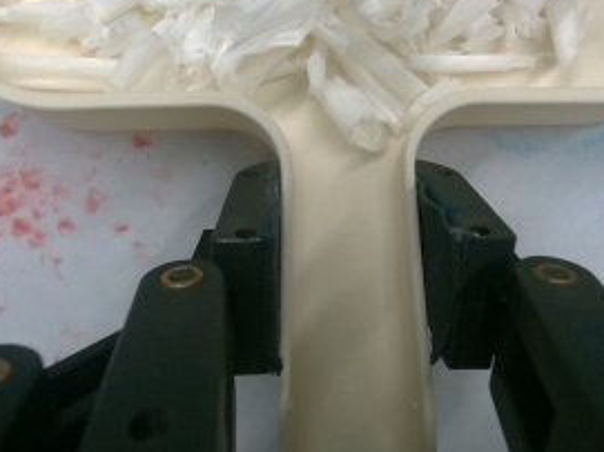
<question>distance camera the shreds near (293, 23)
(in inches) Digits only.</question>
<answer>3.9</answer>
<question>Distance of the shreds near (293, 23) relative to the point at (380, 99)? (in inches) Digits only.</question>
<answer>0.9</answer>
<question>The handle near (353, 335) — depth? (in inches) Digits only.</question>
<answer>3.7</answer>
